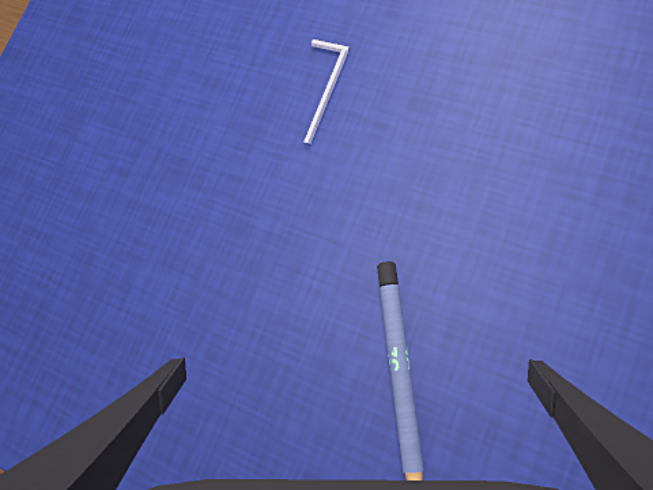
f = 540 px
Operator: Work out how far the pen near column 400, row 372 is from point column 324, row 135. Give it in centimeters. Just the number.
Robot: 13.8
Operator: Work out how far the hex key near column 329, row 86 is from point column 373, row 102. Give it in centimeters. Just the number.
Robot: 2.7
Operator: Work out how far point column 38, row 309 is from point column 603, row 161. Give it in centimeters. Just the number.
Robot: 32.8
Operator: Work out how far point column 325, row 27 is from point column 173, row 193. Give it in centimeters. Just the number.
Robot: 13.5
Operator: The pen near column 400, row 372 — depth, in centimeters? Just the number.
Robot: 25.2
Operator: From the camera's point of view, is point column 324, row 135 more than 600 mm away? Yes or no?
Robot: no
